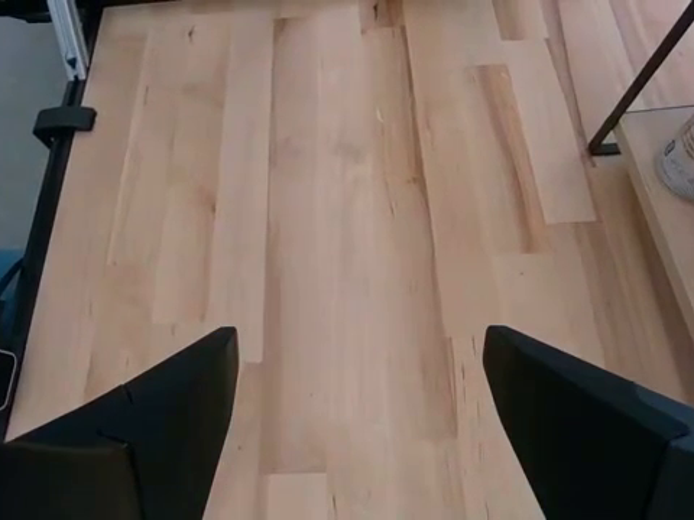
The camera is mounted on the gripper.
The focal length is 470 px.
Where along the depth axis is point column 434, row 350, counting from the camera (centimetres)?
35.5
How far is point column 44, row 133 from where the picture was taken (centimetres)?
45.0
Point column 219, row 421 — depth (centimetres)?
8.9
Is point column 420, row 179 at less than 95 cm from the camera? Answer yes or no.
yes
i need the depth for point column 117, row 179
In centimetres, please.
42.6
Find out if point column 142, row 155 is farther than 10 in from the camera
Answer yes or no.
yes
